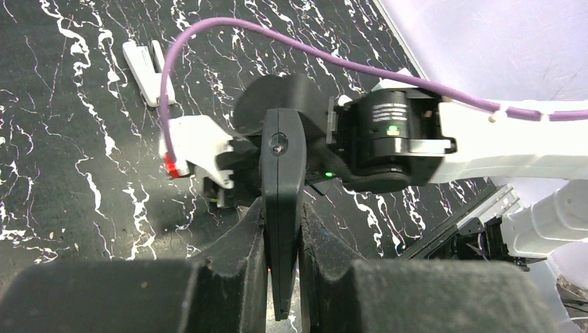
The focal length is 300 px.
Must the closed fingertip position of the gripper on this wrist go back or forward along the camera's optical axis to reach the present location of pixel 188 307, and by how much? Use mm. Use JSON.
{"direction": "back", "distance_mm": 117}

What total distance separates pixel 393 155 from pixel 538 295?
0.202m

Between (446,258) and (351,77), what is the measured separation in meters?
0.415

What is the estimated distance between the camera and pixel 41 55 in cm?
40.3

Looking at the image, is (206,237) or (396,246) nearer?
(206,237)

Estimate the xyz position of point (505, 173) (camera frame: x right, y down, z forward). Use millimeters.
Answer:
(180, 4, 247)

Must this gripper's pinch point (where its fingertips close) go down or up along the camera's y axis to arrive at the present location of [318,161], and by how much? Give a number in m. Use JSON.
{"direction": "up", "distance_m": 0.025}

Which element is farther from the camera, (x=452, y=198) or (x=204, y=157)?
(x=452, y=198)

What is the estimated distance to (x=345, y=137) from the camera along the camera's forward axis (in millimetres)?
259

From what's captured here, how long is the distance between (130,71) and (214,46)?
152mm

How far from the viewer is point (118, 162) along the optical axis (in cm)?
39.6

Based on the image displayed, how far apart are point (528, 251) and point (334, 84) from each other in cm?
43.6

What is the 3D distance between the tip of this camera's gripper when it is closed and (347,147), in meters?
0.126

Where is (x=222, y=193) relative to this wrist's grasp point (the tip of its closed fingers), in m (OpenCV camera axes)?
(-0.065, 0.007, 0.157)

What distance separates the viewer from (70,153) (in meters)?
0.376

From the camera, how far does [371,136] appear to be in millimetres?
240

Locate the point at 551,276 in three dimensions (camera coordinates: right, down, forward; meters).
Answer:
(0.618, 0.251, 0.695)

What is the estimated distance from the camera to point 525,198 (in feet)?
2.402

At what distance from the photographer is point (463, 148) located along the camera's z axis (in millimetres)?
222

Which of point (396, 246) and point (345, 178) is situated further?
point (396, 246)

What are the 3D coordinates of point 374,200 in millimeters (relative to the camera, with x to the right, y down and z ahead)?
(158, 58, 555)

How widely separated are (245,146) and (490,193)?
67.2 centimetres

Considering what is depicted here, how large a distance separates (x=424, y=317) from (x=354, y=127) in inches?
9.63

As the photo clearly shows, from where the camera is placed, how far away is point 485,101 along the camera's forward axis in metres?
0.229

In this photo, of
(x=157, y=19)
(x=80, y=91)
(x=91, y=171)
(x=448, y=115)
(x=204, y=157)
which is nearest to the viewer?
(x=448, y=115)

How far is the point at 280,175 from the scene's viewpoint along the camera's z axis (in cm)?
8.4

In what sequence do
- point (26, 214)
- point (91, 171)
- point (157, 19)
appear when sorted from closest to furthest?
point (26, 214)
point (91, 171)
point (157, 19)
